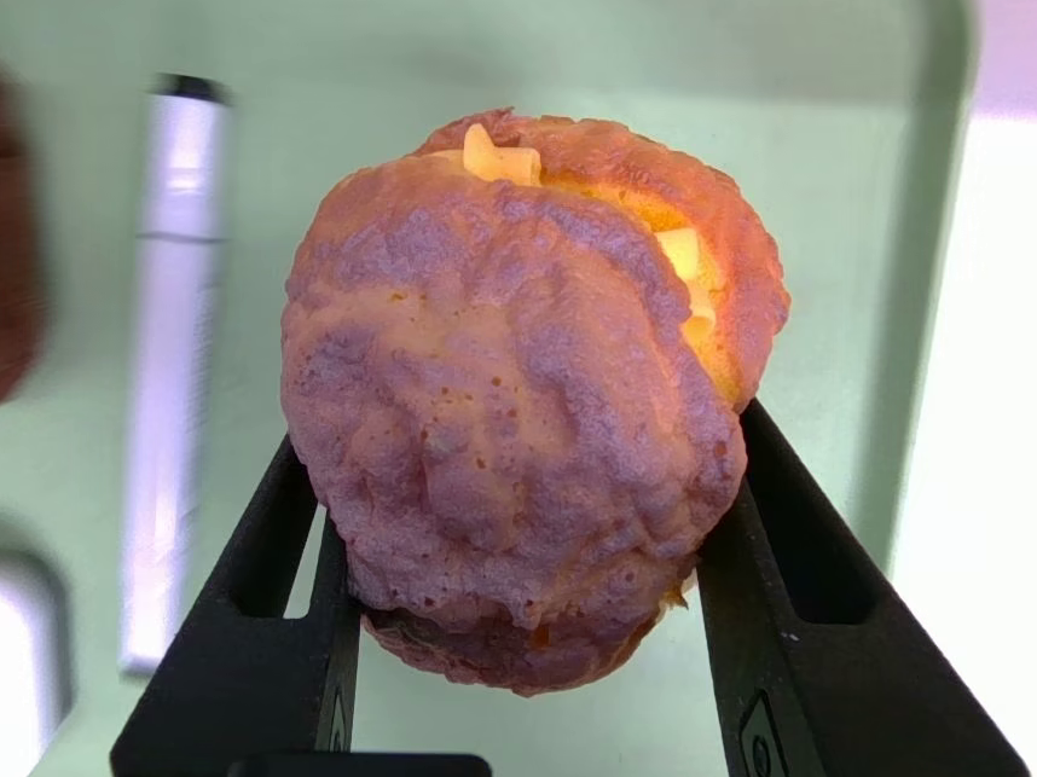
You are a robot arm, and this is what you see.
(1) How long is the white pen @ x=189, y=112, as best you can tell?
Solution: 15.3 cm.
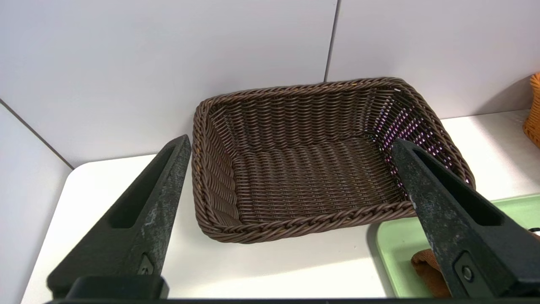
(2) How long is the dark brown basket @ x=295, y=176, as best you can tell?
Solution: 29.6 cm.
